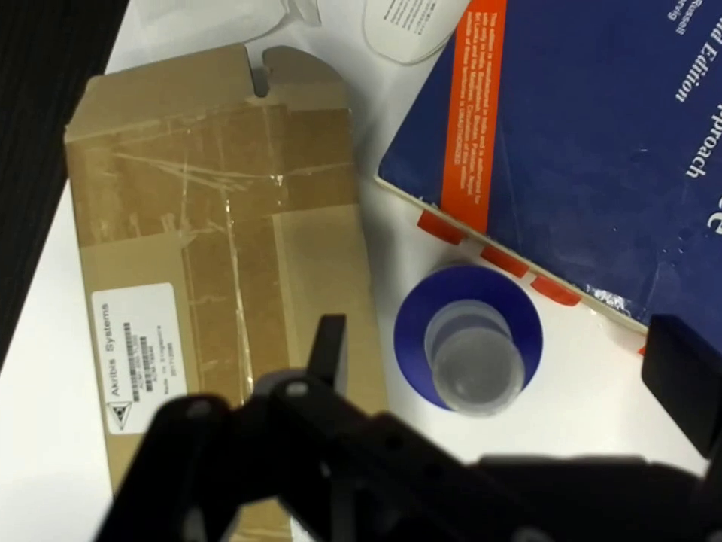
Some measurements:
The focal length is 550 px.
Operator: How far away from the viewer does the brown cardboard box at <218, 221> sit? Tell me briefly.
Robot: Around 275 mm.
